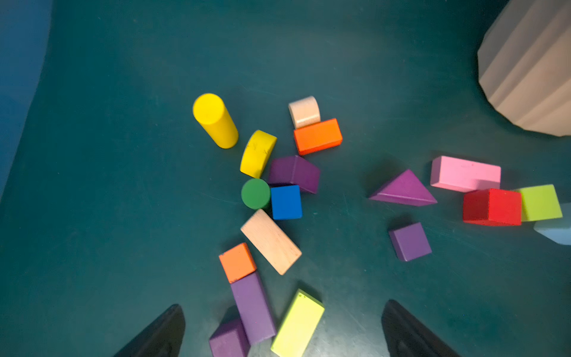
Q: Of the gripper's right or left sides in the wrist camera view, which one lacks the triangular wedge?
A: left
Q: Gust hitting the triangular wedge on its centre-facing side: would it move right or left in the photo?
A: right
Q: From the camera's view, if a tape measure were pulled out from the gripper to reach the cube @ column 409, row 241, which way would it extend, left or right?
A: right
